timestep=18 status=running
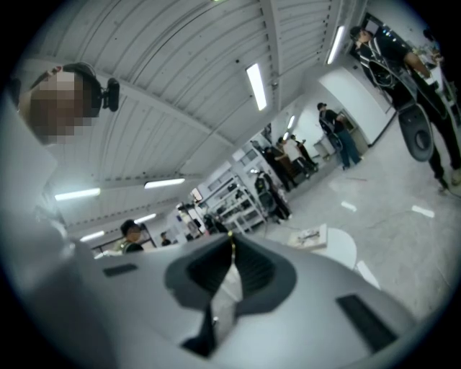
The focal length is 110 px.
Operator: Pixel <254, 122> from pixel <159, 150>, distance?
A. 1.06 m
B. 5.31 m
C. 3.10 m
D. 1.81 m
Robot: C. 3.10 m
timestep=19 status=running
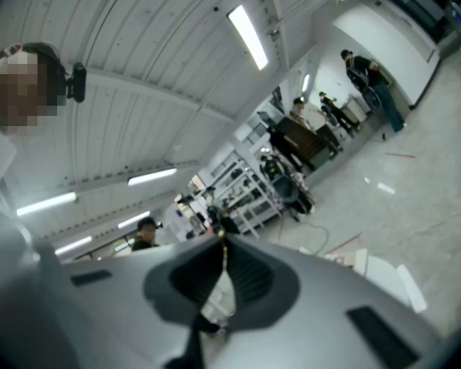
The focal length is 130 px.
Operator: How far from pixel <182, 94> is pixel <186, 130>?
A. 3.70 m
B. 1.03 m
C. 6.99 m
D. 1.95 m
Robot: B. 1.03 m
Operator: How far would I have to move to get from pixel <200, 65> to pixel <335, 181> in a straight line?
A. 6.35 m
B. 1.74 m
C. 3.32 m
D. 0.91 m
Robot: C. 3.32 m
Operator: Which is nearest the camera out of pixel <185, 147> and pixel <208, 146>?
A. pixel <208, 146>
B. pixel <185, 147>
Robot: B. pixel <185, 147>
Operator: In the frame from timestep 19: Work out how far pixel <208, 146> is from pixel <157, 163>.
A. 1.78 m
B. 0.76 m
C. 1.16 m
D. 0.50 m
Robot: A. 1.78 m
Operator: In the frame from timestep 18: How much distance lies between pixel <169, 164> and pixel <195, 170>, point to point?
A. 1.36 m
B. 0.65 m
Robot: A. 1.36 m
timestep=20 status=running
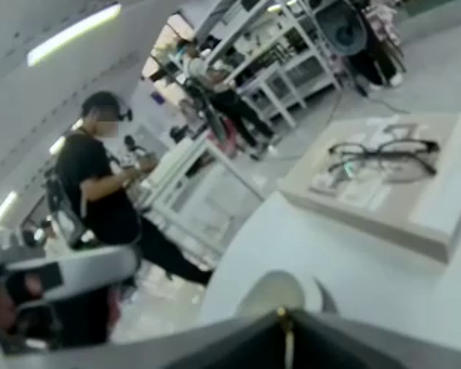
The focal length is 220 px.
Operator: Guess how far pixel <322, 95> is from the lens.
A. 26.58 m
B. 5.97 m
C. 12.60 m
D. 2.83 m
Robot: D. 2.83 m
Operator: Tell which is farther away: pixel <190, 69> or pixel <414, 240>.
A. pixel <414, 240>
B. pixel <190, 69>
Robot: B. pixel <190, 69>
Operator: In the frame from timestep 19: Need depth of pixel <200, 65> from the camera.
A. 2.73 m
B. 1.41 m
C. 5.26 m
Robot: B. 1.41 m
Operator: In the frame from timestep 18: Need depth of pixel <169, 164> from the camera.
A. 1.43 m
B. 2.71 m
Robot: B. 2.71 m
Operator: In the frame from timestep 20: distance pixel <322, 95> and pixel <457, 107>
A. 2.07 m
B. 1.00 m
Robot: A. 2.07 m
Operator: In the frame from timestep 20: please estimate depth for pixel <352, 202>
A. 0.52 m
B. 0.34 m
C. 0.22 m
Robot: C. 0.22 m
